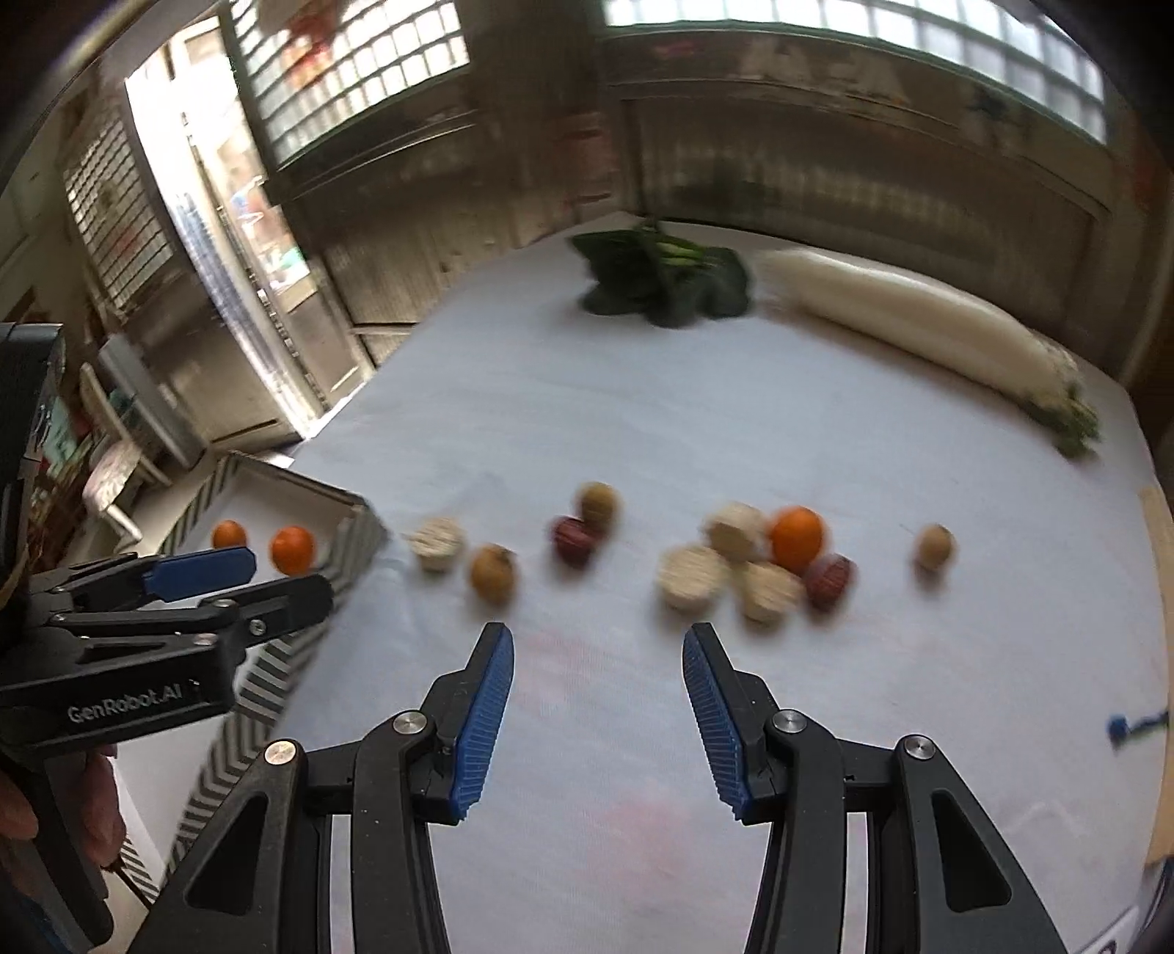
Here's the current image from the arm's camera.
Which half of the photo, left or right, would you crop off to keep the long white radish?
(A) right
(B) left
B
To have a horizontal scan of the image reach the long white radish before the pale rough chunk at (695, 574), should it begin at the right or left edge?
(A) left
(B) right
B
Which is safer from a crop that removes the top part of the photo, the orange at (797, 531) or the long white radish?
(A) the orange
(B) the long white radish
A
